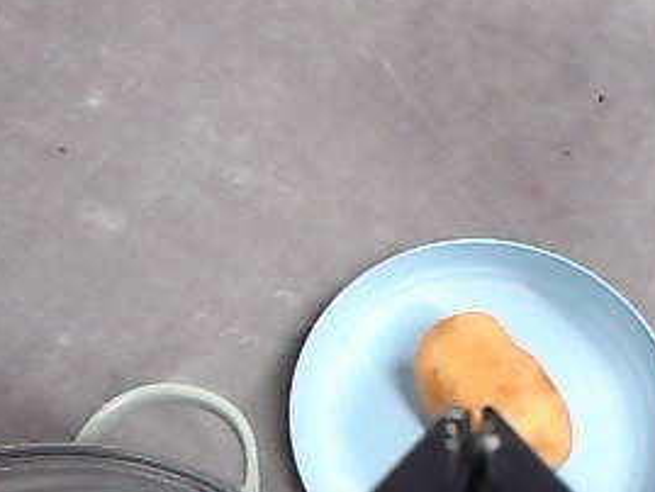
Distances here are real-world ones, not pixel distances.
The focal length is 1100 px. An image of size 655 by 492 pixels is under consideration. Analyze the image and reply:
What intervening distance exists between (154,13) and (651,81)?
1.059 ft

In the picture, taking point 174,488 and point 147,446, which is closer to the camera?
point 174,488

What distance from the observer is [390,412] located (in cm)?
57.0

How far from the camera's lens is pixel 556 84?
695 millimetres

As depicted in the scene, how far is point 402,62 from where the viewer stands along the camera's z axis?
705mm

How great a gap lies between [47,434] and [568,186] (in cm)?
31.9

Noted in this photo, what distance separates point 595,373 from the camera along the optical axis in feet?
1.892

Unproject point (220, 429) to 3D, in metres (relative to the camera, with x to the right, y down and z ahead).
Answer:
(-0.053, 0.093, 0.573)

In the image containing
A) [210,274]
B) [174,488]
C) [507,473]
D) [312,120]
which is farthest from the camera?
[312,120]

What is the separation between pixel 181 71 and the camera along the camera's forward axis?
2.293 feet

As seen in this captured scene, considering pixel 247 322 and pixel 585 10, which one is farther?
pixel 585 10

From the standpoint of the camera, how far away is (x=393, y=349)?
0.587m

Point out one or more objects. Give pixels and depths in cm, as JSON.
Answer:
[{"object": "plate", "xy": [612, 393], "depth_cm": 57.0}, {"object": "potato", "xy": [495, 383], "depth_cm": 52.0}]

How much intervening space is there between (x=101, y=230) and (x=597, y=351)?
28.2 cm

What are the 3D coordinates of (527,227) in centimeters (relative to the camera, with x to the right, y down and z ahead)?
(11.6, -1.1, 63.7)

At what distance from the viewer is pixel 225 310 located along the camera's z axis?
61.1 centimetres

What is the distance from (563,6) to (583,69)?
0.185ft

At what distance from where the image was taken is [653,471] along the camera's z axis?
54.2cm
